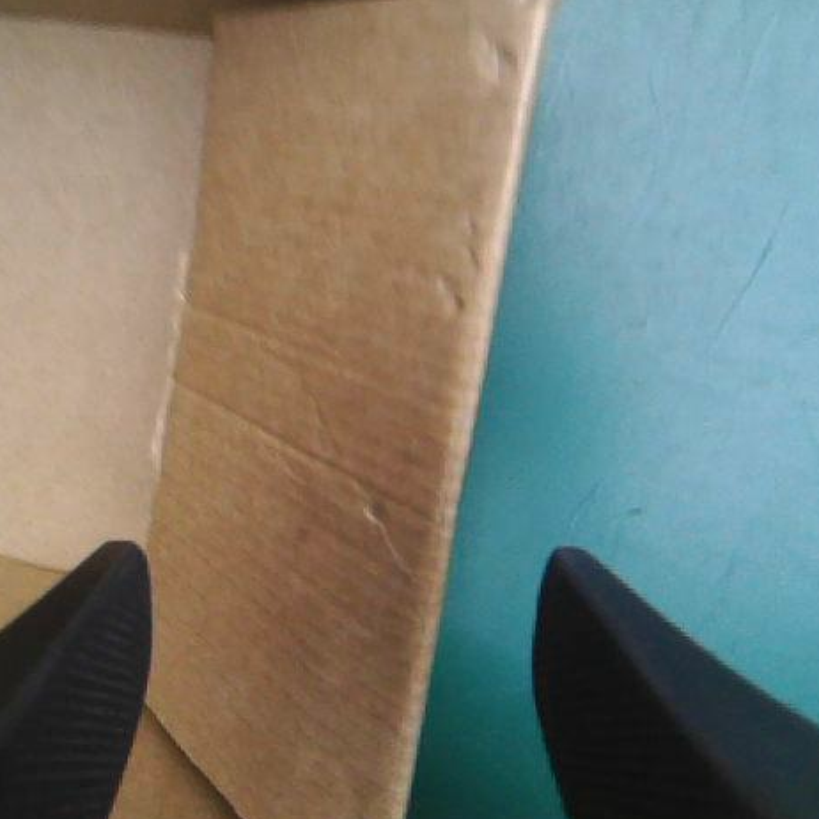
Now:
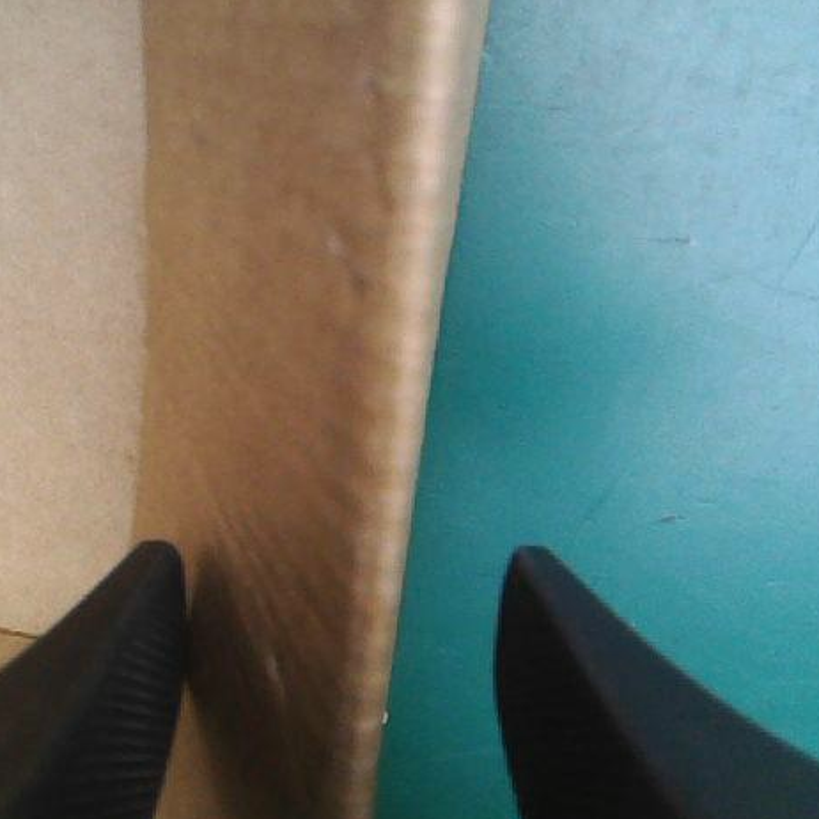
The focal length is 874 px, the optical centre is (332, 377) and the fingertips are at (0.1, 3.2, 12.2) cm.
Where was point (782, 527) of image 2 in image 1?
[715, 517]
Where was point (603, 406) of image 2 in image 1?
[588, 431]
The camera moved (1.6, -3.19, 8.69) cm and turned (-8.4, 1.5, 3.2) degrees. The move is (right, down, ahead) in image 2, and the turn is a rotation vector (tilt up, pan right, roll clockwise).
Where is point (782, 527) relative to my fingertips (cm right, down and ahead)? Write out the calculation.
Match in image 1: (715, 517)
Lens distortion: small
Without the rotation = (715, 517) rotated by (8.4, -1.5, -3.2) degrees = (688, 367)
Shift in y = 367 − 527 = -160 px
Pixels from centre = 367 − 377 = -10 px
Depth = (focal length × move down − pixels from centre × move ahead) / shift = (874 × (-3.19) − (-10) × 8.69) / (-160) = (-2788.06 − (-86.9)) / (-160) = -2701.16 / (-160) = 16.9 cm
Right of the camera = (x − centre x) × depth / focal length = (782 − 332) × 16.9 / 874 = 8.7 cm
Down from the camera = (y − centre y) × depth / focal length = (527 − 377) × 16.9 / 874 = 2.9 cm
Offset = (right, down, depth) − fingertips = (8.7, 2.9, 16.9) − (0.1, 3.2, 12.2) = (8.6, -0.3, 4.7) cm
Is that point where the fingertips would close? no
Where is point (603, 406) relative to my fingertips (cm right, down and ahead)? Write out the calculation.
Match in image 1: (588, 431)
Lens distortion: small
Without the rotation = (588, 431) rotated by (8.4, -1.5, -3.2) degrees = (563, 289)
Shift in y = 289 − 406 = -117 px
Pixels from centre = 289 − 377 = -88 px
Depth = (focal length × move down − pixels from centre × move ahead) / shift = (874 × (-3.19) − (-88) × 8.69) / (-117) = (-2788.06 − (-764.72)) / (-117) = -2023.34 / (-117) = 17.3 cm
Right of the camera = (x − centre x) × depth / focal length = (603 − 332) × 17.3 / 874 = 5.4 cm
Down from the camera = (y − centre y) × depth / focal length = (406 − 377) × 17.3 / 874 = 0.6 cm
Offset = (right, down, depth) − fingertips = (5.4, 0.6, 17.3) − (0.1, 3.2, 12.2) = (5.3, -2.6, 5.1) cm
Is that point where the fingertips would close? no
